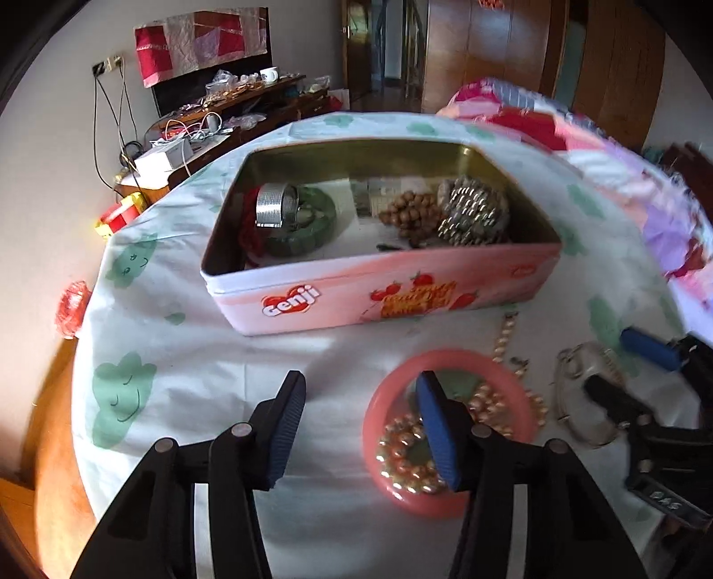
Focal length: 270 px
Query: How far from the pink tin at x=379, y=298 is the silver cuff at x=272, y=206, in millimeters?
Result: 78 mm
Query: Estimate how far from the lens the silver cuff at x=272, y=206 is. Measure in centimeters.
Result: 14.0 cm
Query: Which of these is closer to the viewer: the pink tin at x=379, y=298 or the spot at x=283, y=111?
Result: The pink tin at x=379, y=298
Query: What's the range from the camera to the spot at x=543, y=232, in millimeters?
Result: 139 mm
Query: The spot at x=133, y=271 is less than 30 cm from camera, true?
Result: Yes
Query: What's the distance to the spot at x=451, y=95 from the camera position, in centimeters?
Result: 206.9 cm
